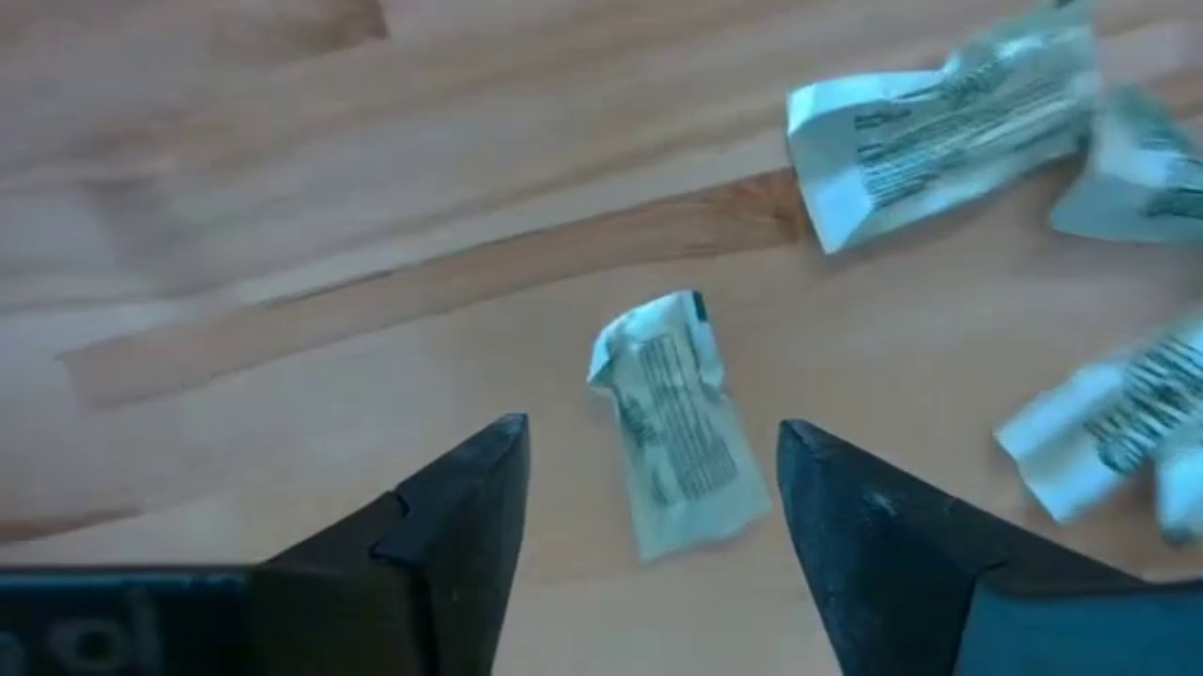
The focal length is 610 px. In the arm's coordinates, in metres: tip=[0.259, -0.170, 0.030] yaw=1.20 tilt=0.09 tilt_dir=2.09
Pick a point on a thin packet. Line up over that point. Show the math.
Thin packet: pixel (696, 481)
Spot straight below the gripper: (644, 392)
Offset right in the image ≈ 0.014 m
Offset up in the image ≈ -0.025 m
Image right, in the arm's axes = (cos(yaw), sin(yaw)) = (cos(1.20), sin(1.20)) = (0.362, 0.932)
Image up, in the arm's axes = (-sin(yaw), cos(yaw)) = (-0.932, 0.362)
Move = offset right · image right + offset up · image up = 0.014 · (0.362, 0.932) + (-0.025) · (-0.932, 0.362) = (0.028, 0.004) m
Target = tip + move = (0.259, -0.170) + (0.028, 0.004) = (0.287, -0.166) m
Distance to move = √(0.028² + 0.004²) = 0.028 m
Lined up already (within 0.02 m)? 0.028 ≥ 0.02, so no
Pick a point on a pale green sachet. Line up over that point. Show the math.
Pale green sachet: pixel (1134, 199)
Spot straight below the gripper: (644, 392)
Offset right in the image ≈ 0.095 m
Offset up in the image ≈ 0.042 m
Image right, in the arm's axes = (cos(yaw), sin(yaw)) = (cos(1.20), sin(1.20)) = (0.362, 0.932)
Image up, in the arm's axes = (-sin(yaw), cos(yaw)) = (-0.932, 0.362)
Move = offset right · image right + offset up · image up = 0.095 · (0.362, 0.932) + 0.042 · (-0.932, 0.362) = (-0.005, 0.104) m
Target = tip + move = (0.259, -0.170) + (-0.005, 0.104) = (0.254, -0.066) m
Distance to move = √((-0.005)² + 0.104²) = 0.104 m
Lined up already (within 0.02 m)? 0.104 ≥ 0.02, so no
